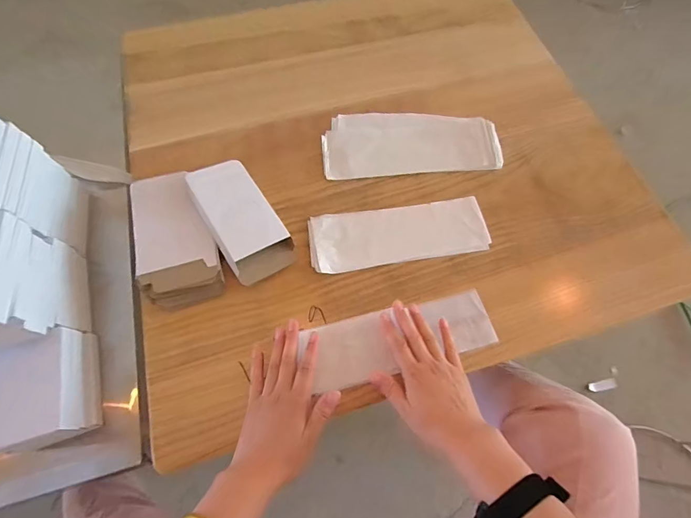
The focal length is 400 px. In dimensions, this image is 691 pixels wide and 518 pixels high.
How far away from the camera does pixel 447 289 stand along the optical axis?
548mm

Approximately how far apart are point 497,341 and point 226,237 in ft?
1.269

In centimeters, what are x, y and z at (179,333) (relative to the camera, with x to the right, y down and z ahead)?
(-21.1, 9.6, 53.2)

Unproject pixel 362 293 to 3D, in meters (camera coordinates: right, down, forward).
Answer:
(0.025, 0.048, 0.549)

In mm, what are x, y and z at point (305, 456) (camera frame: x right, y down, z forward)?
(-41, 208, 430)

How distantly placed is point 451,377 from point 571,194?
0.368m

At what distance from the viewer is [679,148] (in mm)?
1217

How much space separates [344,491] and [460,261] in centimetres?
64.0

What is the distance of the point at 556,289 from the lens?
546 millimetres

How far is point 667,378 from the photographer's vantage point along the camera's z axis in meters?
0.961

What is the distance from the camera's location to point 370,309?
0.540 m

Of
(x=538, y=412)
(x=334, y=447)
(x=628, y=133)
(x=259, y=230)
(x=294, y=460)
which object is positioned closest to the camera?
(x=294, y=460)

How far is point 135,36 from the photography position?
79.8cm

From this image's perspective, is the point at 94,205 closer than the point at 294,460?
No

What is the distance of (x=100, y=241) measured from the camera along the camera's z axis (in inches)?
27.00

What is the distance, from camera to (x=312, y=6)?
0.829m

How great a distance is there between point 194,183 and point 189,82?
27.3 centimetres

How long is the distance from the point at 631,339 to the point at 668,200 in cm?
50.6

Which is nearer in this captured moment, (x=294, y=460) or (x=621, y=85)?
(x=294, y=460)

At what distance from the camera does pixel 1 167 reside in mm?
512

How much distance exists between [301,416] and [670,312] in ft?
3.385

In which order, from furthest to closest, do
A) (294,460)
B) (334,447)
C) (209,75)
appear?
(334,447) → (209,75) → (294,460)

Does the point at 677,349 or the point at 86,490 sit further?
the point at 677,349
